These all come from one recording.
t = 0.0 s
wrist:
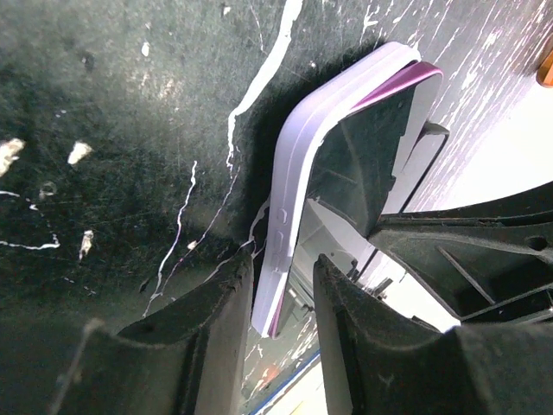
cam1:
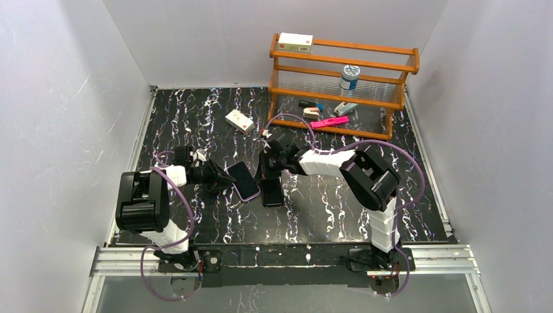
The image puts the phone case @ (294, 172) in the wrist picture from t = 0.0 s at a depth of 0.11 meters.
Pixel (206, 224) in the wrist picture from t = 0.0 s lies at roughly 0.12 meters from the camera.
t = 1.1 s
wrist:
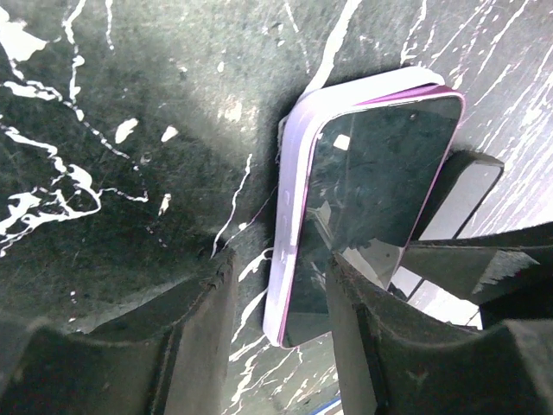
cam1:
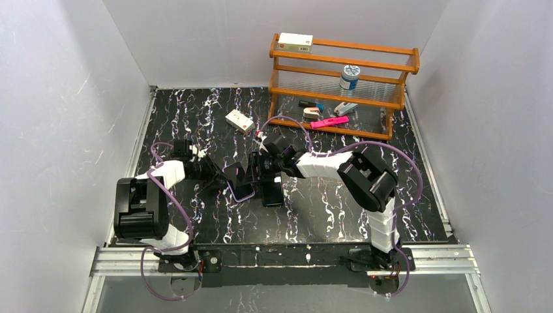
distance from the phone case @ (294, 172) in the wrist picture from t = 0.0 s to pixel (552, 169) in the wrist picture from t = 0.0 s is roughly 0.78 meters
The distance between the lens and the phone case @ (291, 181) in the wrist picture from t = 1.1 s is 0.13 meters.
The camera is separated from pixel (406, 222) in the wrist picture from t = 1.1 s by 0.18 meters.
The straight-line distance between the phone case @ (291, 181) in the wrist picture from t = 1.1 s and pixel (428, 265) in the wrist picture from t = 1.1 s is 0.13 meters.
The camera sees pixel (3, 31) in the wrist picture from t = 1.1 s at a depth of 0.07 meters.
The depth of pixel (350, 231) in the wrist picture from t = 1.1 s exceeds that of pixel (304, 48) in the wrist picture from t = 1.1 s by 0.05 meters.
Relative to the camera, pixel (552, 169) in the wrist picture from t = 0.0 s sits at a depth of 0.69 meters.
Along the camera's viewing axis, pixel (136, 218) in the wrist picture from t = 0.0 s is 0.09 meters out.
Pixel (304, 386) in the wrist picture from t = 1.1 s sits 0.34 meters from the camera.
